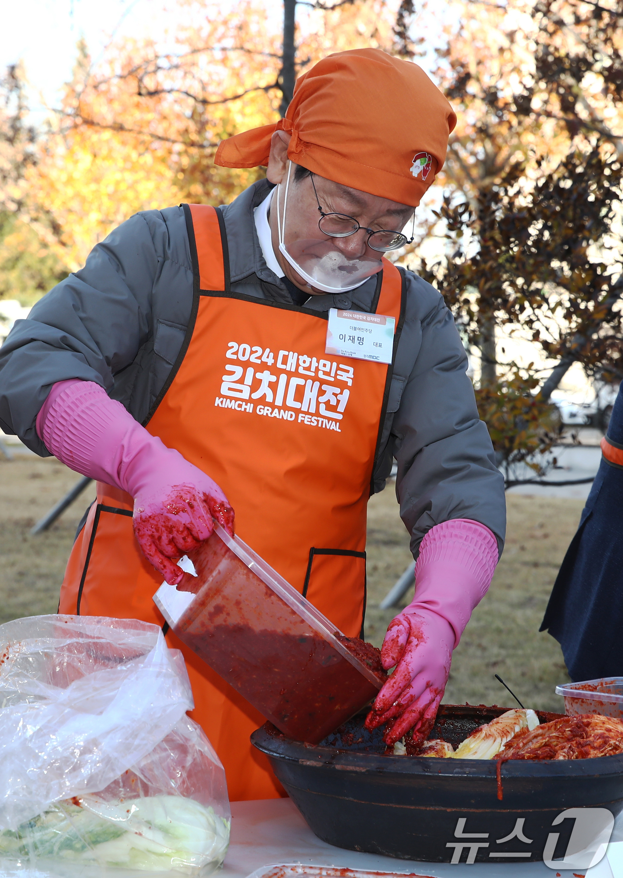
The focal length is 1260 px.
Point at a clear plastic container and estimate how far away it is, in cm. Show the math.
Location: (266, 639)
Opposite edges: (182, 560), (349, 716)
Apparent size = √((349 - 182)² + (716 - 560)²) = 229 px
Actual size ≈ 24.9 cm
Distance = focal length · actual size / apparent size = 1260 · 24.9 / 229 = 137.0 cm
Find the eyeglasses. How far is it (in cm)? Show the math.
Location: (353, 226)
Opposite edges: (320, 214), (410, 243)
Apparent size = √((410 - 320)² + (243 - 214)²) = 95 px
Actual size ≈ 12.5 cm
Distance = focal length · actual size / apparent size = 1260 · 12.5 / 95 = 165.8 cm
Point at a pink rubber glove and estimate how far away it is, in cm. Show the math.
Location: (432, 626)
Opposite edges: (388, 743), (471, 523)
Apparent size = √((471 - 388)² + (743 - 523)²) = 235 px
Actual size ≈ 28.4 cm
Distance = focal length · actual size / apparent size = 1260 · 28.4 / 235 = 152.3 cm
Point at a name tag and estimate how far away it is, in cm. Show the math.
Location: (360, 335)
Opposite edges: (327, 328), (393, 342)
Apparent size = √((393 - 327)² + (342 - 328)²) = 67 px
Actual size ≈ 9.1 cm
Distance = focal length · actual size / apparent size = 1260 · 9.1 / 67 = 171.1 cm
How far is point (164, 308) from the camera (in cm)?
165.8
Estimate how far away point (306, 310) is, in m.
1.70
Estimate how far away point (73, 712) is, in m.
1.34
